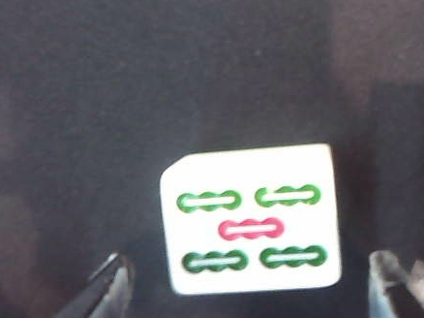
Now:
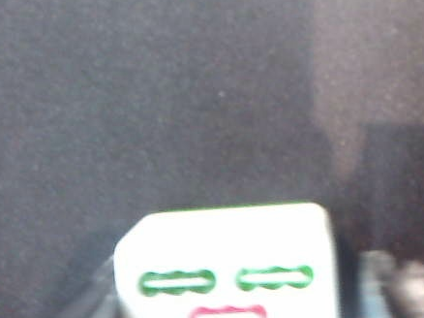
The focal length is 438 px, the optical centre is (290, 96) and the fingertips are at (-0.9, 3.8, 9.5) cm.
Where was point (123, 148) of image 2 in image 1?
[175, 98]
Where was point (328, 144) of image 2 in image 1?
[348, 96]
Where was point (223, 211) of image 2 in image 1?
[247, 153]
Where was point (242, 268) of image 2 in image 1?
[262, 189]
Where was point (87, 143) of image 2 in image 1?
[145, 93]
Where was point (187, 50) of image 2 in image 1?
[229, 15]
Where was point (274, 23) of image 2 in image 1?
out of view
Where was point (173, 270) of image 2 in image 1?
[205, 192]
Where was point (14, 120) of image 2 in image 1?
[85, 73]
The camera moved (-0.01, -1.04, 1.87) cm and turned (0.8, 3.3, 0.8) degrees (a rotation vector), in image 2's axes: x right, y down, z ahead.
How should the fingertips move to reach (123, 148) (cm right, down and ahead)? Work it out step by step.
Same point in image 1: (175, 98)
Lens distortion: small
Without the rotation = (175, 98) rotated by (-0.8, -3.3, -0.8) degrees = (148, 106)
Disparity in y = 106 - 148 = -42 px
Pixels from centre = 106 - 96 = 10 px
Depth = (focal length * move down - pixels from centre * move ahead) / disparity = (438 * (-1.04) - 10 * 1.87) / (-42) = (-455.52 - 18.7) / (-42) = -474.22 / (-42) = 11.3 cm
Right of the camera = (x - centre x) * depth / focal length = (123 - 290) * 11.3 / 438 = -4.3 cm
Down from the camera = (y - centre y) * depth / focal length = (148 - 96) * 11.3 / 438 = 1.3 cm
From the fingertips = (right, down, depth) - fingertips = (-4.3, 1.3, 11.3) - (-0.9, 3.8, 9.5) = (-3.4, -2.5, 1.8) cm
Between the fingers? no
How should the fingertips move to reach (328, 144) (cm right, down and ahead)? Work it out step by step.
Same point in image 1: (348, 96)
Lens distortion: small
Without the rotation = (348, 96) rotated by (-0.8, -3.3, -0.8) degrees = (323, 101)
Disparity in y = 101 - 144 = -43 px
Pixels from centre = 101 - 96 = 5 px
Depth = (focal length * move down - pixels from centre * move ahead) / disparity = (438 * (-1.04) - 5 * 1.87) / (-43) = (-455.52 - 9.35) / (-43) = -464.87 / (-43) = 10.8 cm
Right of the camera = (x - centre x) * depth / focal length = (328 - 290) * 10.8 / 438 = 0.9 cm
Down from the camera = (y - centre y) * depth / focal length = (144 - 96) * 10.8 / 438 = 1.2 cm
From the fingertips = (right, down, depth) - fingertips = (0.9, 1.2, 10.8) - (-0.9, 3.8, 9.5) = (1.8, -2.6, 1.3) cm
Between the fingers? no
